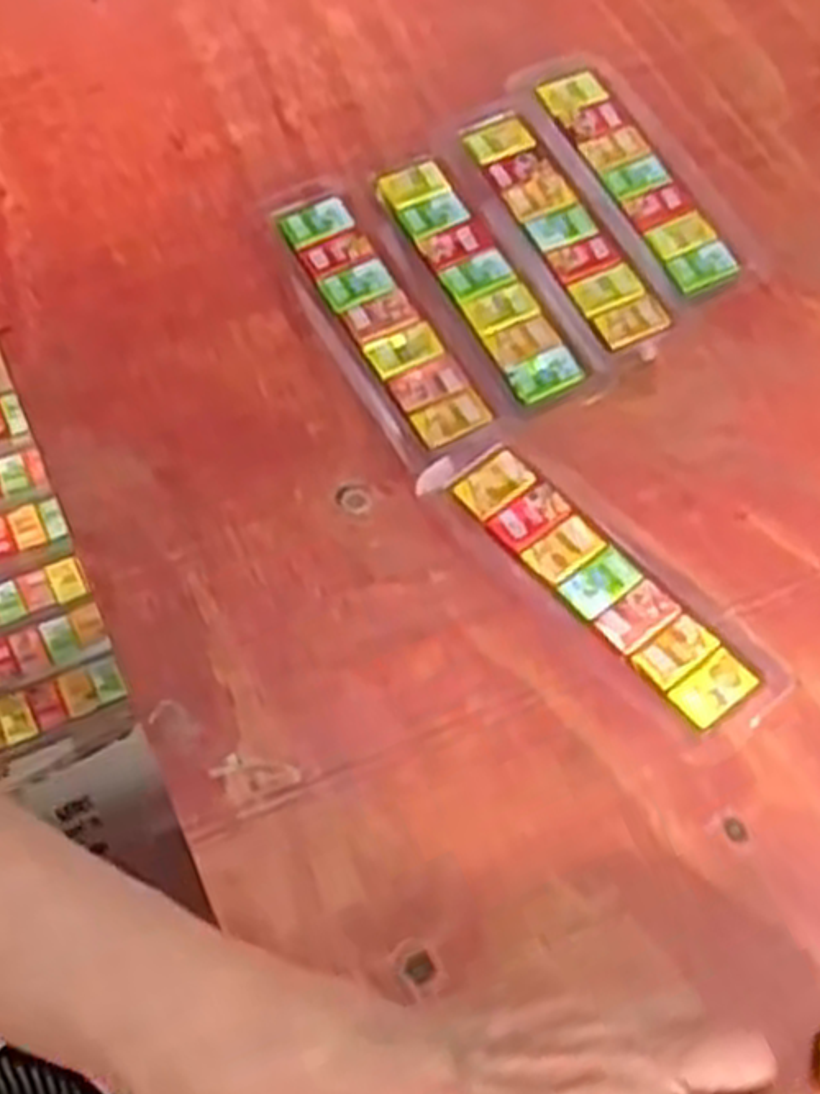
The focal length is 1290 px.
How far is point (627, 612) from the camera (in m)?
0.42
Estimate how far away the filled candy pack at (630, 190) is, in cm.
50.3
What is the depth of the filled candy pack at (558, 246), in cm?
48.7
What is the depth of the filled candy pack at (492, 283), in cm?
47.6
